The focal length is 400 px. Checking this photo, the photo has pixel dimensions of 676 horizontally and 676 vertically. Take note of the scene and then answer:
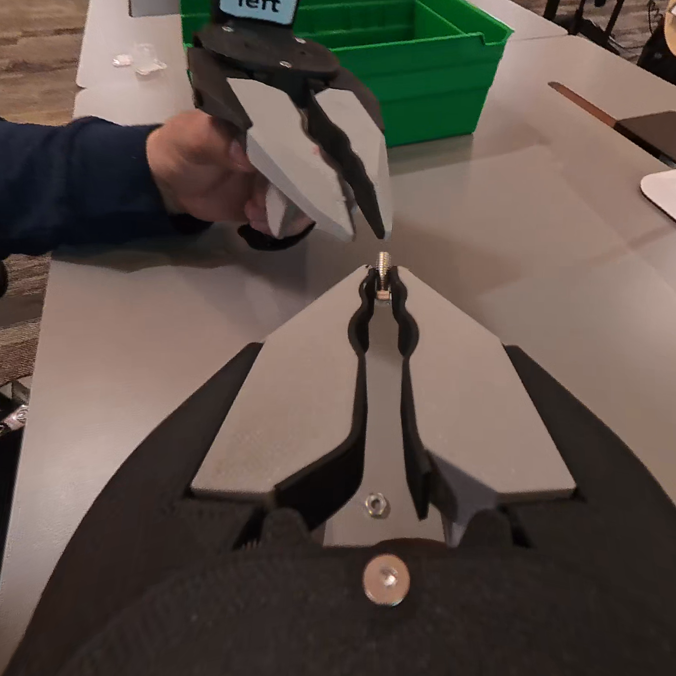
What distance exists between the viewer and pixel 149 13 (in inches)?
26.15

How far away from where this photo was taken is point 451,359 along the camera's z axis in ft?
0.293

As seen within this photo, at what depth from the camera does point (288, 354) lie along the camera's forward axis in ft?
0.312

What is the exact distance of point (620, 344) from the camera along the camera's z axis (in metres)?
0.253

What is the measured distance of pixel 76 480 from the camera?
230 mm

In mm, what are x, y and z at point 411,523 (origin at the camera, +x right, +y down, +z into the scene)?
(39, 92, 204)

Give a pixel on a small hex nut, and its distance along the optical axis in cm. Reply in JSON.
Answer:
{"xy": [376, 505], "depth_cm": 21.1}

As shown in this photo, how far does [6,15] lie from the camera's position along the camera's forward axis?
2.895m

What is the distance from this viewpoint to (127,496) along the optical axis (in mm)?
70

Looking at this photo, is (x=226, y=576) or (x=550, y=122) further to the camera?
(x=550, y=122)

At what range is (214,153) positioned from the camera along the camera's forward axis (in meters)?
0.231

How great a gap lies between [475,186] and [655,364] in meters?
0.217

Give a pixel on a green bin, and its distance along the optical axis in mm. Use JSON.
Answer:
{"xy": [403, 60], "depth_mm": 323}

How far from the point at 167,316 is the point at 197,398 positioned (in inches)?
8.78

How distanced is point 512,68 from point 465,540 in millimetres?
671

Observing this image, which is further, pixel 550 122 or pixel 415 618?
pixel 550 122

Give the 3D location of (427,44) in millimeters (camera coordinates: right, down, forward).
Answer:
(79, -255, 317)

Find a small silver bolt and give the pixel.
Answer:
(382, 264)

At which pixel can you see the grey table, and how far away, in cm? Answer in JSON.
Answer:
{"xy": [577, 346], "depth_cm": 25.4}

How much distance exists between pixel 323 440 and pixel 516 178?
1.272 ft
